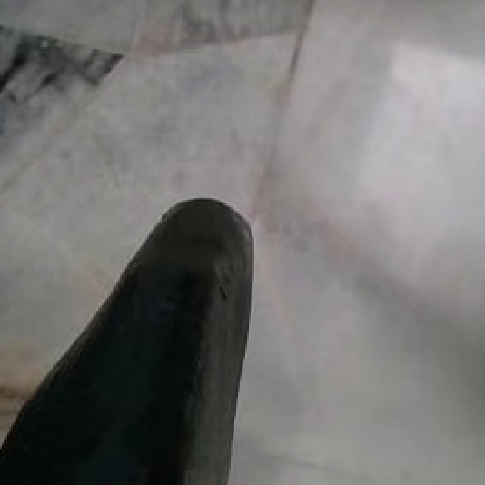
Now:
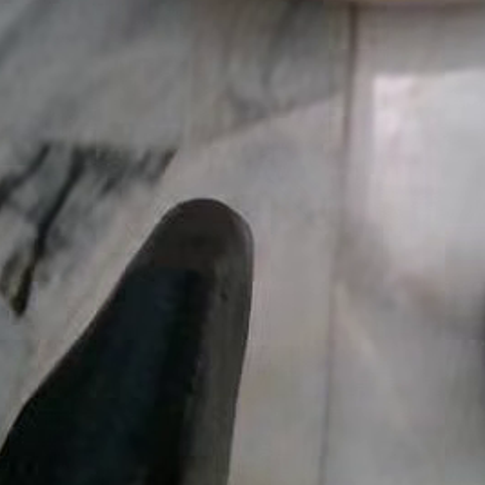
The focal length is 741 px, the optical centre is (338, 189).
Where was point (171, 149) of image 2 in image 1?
[117, 55]
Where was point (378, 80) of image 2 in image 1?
[334, 25]
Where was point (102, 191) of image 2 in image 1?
[41, 84]
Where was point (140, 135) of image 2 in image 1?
[89, 35]
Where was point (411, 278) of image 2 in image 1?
[328, 227]
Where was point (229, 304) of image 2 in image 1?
on the gripper
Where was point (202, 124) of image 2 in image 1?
[152, 36]
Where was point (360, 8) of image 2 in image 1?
out of view
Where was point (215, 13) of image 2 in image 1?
out of view
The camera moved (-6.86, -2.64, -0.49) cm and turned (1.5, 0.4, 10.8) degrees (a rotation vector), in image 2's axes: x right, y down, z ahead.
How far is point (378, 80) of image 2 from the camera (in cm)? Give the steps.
Same point in image 1: (334, 25)
Lens distortion: small
Corrected for the turn = (334, 25) rotated by (-1.5, -0.4, -10.8) degrees = (300, 49)
Disparity in x = 300 − 378 = -78 px
Pixels from centre = 300 − 338 = -38 px
Depth = (focal length × move right − pixels from centre × move ahead) ÷ disparity = (741 × (-6.86) − (-38) × (-0.49)) ÷ (-78) = (-5083.26 − 18.62) ÷ (-78) = -5101.88 ÷ (-78) = 65.4 cm
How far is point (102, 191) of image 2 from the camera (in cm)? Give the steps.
Same point in image 1: (41, 84)
Lens distortion: small
Corrected for the turn = (41, 84) rotated by (-1.5, -0.4, -10.8) degrees = (23, 161)
Disparity in x = 23 − 102 = -79 px
Pixels from centre = 23 − 338 = -315 px
Depth = (focal length × move right − pixels from centre × move ahead) ÷ disparity = (741 × (-6.86) − (-315) × (-0.49)) ÷ (-79) = (-5083.26 − 154.35) ÷ (-79) = -5237.61 ÷ (-79) = 66.3 cm
